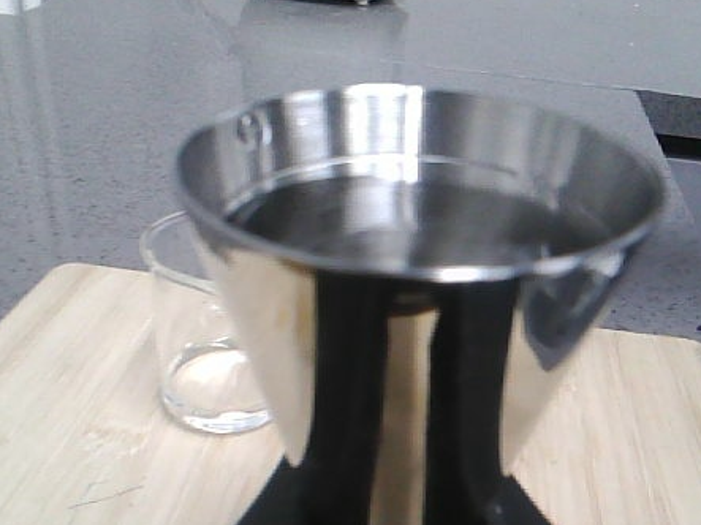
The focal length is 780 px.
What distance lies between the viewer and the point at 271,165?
9.8 cm

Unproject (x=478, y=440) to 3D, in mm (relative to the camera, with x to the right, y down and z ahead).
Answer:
(12, 17, 74)

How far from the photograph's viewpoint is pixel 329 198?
3.93 inches

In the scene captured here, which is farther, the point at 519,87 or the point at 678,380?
the point at 519,87

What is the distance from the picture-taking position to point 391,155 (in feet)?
0.330

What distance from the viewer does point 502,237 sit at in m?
0.096

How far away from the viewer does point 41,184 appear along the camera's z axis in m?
0.457

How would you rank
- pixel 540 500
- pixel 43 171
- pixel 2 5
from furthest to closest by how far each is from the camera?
pixel 2 5 > pixel 43 171 > pixel 540 500

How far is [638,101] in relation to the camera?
0.684m

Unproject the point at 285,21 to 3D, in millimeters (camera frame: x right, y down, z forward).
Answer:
(-69, -259, 849)

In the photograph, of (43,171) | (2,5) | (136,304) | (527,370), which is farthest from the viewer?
(2,5)

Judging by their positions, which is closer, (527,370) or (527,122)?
(527,370)

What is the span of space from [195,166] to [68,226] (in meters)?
0.351

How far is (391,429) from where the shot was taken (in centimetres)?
7.1

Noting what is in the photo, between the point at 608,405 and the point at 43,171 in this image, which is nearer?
the point at 608,405

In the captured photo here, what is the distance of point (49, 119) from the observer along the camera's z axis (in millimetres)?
548

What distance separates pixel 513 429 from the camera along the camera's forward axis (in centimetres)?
7.6

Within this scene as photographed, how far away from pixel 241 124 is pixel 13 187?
0.397m

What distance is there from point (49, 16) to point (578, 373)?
2.245ft

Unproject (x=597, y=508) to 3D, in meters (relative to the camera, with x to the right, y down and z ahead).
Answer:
(0.075, 0.075, 0.234)

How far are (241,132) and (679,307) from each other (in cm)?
33.5

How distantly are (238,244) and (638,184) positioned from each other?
0.150ft
